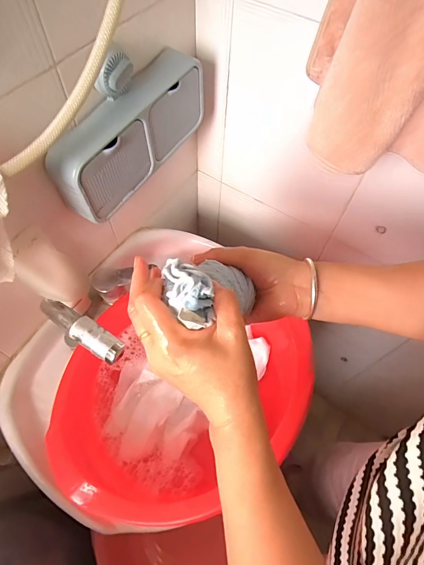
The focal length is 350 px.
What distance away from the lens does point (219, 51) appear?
522 mm

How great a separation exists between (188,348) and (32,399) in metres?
0.41

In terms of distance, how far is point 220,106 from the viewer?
602mm

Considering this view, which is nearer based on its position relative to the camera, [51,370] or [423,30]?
[423,30]

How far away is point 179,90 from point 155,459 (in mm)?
518

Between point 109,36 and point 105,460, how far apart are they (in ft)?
1.64

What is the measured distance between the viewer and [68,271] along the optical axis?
0.53m

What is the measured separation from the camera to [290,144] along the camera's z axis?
585 millimetres

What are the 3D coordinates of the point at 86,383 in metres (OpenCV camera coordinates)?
(-0.195, 0.157, 0.549)

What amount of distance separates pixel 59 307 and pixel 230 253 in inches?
8.48

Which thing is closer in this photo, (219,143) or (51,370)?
(51,370)

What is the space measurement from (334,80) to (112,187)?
28.9 cm

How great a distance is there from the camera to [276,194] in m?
0.69

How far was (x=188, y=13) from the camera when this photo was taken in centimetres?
49.3

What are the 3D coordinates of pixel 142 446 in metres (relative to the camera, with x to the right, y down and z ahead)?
(-0.101, 0.240, 0.516)

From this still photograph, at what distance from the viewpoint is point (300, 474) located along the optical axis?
1128mm

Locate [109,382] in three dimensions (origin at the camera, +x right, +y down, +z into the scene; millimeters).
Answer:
(-159, 157, 551)

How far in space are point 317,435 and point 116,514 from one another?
3.633ft

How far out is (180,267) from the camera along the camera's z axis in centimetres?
28.4

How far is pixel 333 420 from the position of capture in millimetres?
1314

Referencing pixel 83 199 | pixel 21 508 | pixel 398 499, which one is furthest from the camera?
pixel 21 508

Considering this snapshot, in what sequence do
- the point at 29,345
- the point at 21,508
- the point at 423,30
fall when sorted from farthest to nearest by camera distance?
the point at 21,508 > the point at 29,345 > the point at 423,30
